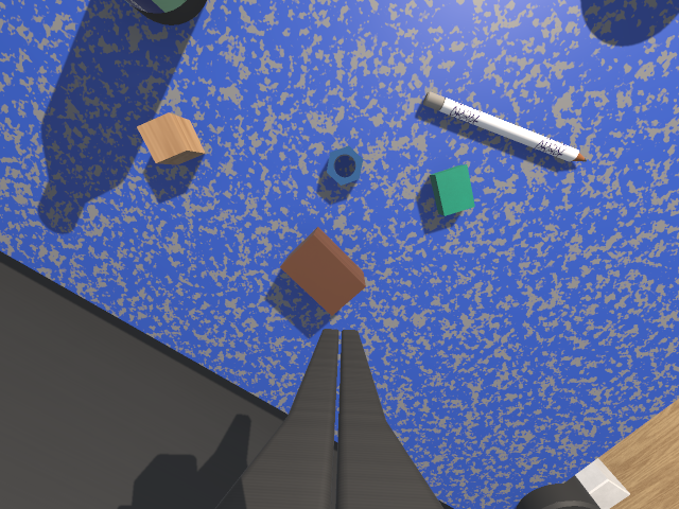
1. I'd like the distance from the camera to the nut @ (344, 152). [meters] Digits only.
0.20
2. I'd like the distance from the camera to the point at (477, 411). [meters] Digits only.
0.28
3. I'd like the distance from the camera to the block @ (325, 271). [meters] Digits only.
0.21
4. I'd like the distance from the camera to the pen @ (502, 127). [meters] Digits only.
0.20
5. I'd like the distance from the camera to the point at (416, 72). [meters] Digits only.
0.20
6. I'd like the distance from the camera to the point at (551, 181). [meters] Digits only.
0.22
